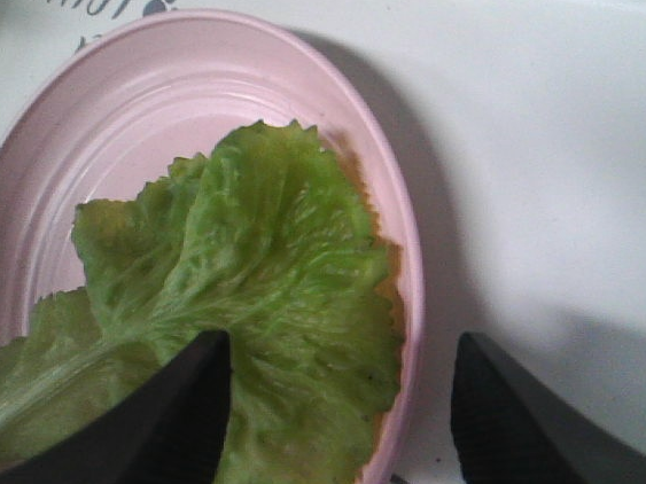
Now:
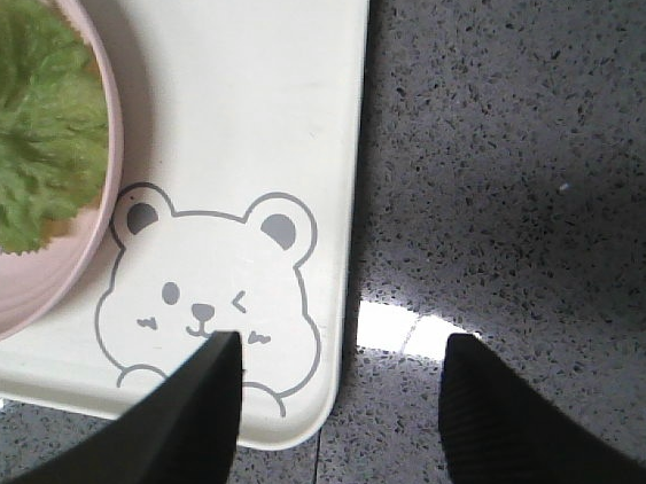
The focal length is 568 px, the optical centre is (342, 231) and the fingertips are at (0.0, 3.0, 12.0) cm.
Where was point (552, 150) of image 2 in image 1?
out of view
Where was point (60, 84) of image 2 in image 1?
[331, 298]
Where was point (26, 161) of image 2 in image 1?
[242, 387]
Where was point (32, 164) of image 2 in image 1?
[249, 397]
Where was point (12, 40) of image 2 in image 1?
[279, 201]
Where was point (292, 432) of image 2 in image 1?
out of view
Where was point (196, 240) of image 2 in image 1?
out of view
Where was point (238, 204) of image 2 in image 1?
out of view
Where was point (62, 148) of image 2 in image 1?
[298, 385]
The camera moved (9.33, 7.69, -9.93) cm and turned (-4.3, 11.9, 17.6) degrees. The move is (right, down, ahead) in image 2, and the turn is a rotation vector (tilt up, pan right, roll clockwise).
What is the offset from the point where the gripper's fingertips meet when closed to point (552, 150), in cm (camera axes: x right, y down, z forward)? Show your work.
Match in image 1: out of view, so can't triangulate
Estimated depth ≈ 22.0 cm
Right of the camera = (x - centre x) * depth / focal length = (552 - 342) * 22.0 / 568 = 8.1 cm
Down from the camera = (y - centre y) * depth / focal length = (150 - 231) * 22.0 / 568 = -3.1 cm
From the fingertips = (right, down, depth) - fingertips = (8.1, -3.1, 22.0) - (0.0, 3.0, 12.0) = (8.1, -6.1, 10.0) cm
Between the fingers? no
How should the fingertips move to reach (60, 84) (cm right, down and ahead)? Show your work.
Match in image 1: (331, 298)
Lens distortion: small
Without the rotation = (331, 298) rotated by (4.3, -11.9, -17.6) degrees = (228, 275)
Parallax in y = 275 - 84 = 191 px
Pixels from centre = 275 - 231 = 44 px
Depth = (focal length * move down - pixels from centre * move ahead) / parallax = (568 * 7.69 - 44 * (-9.93)) / 191 = (4367.92 - (-436.92)) / 191 = 4804.84 / 191 = 25.2 cm
Right of the camera = (x - centre x) * depth / focal length = (60 - 342) * 25.2 / 568 = -12.5 cm
Down from the camera = (y - centre y) * depth / focal length = (84 - 231) * 25.2 / 568 = -6.5 cm
From the fingertips = (right, down, depth) - fingertips = (-12.5, -6.5, 25.2) - (0.0, 3.0, 12.0) = (-12.5, -9.5, 13.2) cm
Between the fingers? no
